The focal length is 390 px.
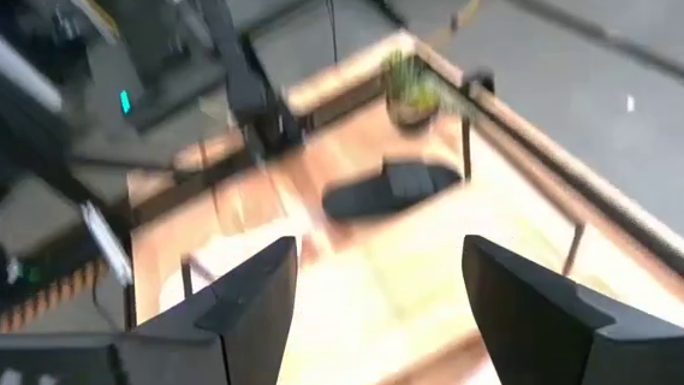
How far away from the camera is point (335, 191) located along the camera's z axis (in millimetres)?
688

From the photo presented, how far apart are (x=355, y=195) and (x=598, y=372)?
61.5 centimetres

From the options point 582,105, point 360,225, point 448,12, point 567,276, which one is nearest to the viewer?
point 567,276

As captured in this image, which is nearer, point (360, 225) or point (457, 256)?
point (457, 256)

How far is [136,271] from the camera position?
751 millimetres

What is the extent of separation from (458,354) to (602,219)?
0.29 metres

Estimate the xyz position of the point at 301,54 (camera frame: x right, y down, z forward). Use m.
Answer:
(-0.285, -0.965, 2.717)

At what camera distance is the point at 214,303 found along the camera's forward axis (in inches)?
2.62

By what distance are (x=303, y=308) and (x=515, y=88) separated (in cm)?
181.1

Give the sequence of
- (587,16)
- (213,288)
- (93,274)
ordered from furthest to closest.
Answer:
(587,16)
(93,274)
(213,288)

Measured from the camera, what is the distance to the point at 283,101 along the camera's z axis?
81.8cm

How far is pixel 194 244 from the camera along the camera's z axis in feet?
2.46

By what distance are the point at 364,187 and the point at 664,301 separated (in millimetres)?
437

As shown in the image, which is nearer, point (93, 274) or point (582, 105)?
point (93, 274)

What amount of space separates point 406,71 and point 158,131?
2.218 feet

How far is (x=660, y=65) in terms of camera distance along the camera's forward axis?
1.80 metres

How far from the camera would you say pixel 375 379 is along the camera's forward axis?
0.47 m

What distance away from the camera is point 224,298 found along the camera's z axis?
68 mm

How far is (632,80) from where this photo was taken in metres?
1.79

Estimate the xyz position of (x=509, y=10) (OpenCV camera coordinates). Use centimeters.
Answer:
(103.9, -113.3, 237.1)

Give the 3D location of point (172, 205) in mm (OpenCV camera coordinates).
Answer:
(-355, 26, 820)

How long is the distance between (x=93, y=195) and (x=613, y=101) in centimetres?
203.0

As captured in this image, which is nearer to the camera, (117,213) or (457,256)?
(457,256)
